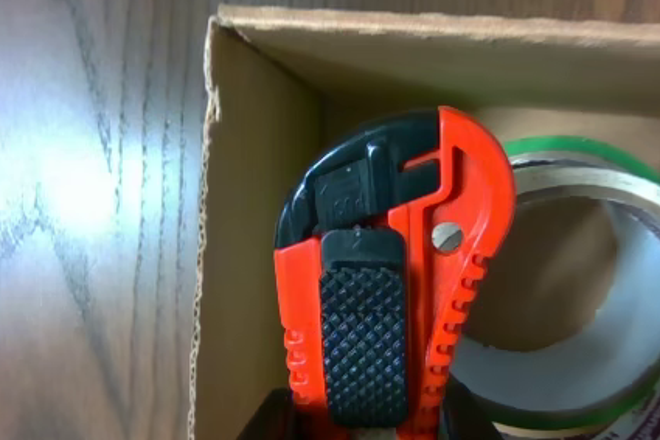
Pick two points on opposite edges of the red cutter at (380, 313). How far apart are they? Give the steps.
Real size ≈ 3.1 cm
Endpoints: (278, 287), (458, 333)
Size in pixels = sqrt((458 - 278)^2 + (333 - 287)^2) = 186 px
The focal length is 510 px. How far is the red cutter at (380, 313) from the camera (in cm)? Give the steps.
Distance from the camera = focal length * real size / size in pixels = 510 * 3.1 / 186 = 8.5 cm
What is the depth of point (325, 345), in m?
0.082
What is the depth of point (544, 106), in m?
0.185
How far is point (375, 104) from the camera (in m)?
0.191
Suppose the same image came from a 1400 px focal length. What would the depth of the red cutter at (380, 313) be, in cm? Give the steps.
Distance from the camera = focal length * real size / size in pixels = 1400 * 3.1 / 186 = 23.3 cm
